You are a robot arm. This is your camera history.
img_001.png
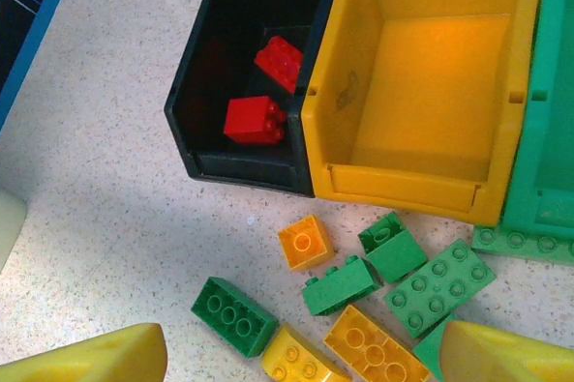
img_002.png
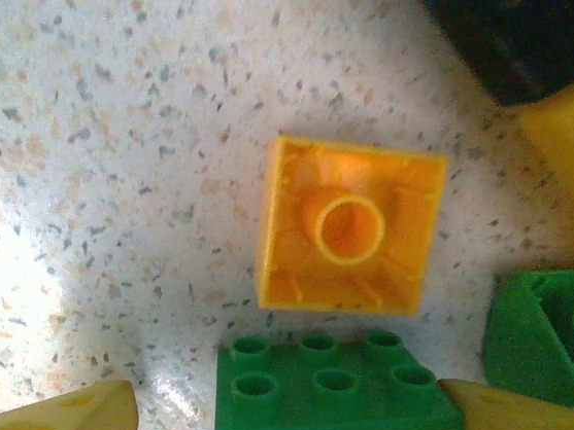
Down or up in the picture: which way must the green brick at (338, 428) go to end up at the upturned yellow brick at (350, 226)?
up
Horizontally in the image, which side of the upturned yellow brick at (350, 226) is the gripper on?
left
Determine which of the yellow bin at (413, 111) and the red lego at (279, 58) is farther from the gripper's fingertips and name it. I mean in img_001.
red lego
